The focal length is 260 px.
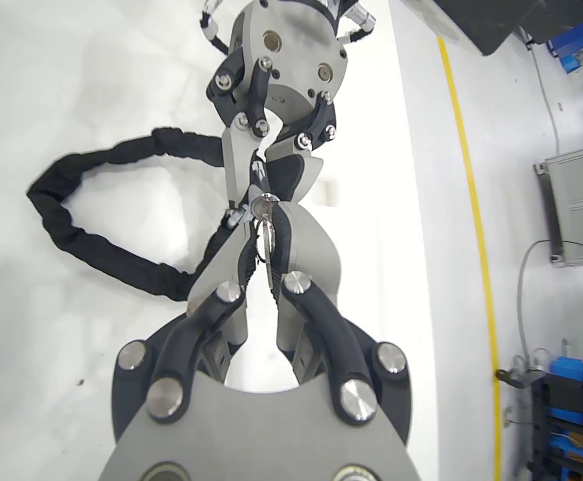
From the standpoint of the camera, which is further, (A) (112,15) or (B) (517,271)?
(B) (517,271)

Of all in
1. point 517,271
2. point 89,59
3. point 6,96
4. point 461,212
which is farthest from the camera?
point 517,271

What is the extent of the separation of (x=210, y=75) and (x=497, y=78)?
2.875 metres

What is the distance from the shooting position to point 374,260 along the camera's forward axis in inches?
13.81

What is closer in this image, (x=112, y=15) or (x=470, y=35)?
(x=470, y=35)

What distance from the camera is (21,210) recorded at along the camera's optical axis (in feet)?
0.669

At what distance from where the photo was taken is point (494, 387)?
1677mm

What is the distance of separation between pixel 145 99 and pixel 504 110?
2.842 m

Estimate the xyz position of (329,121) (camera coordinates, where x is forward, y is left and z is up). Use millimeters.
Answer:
(172, -26, 82)

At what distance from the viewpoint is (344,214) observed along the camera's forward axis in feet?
1.095

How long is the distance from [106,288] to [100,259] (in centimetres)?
3.2

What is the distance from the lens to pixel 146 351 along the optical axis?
2.75 inches

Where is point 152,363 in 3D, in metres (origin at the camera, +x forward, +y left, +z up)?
(0.069, 0.038, -0.034)

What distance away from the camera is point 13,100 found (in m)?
0.200

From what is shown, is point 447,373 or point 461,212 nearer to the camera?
point 447,373

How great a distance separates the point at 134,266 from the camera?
0.231 metres

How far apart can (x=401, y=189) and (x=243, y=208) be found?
347mm

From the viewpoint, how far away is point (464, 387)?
150.2 cm

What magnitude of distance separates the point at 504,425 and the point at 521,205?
64.24 inches

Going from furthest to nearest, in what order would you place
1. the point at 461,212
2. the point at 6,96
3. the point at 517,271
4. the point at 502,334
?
1. the point at 517,271
2. the point at 502,334
3. the point at 461,212
4. the point at 6,96

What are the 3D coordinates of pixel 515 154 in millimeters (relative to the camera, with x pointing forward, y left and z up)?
(2116, -1892, 721)

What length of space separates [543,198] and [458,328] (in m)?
1.890

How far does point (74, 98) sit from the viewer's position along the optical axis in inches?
8.86
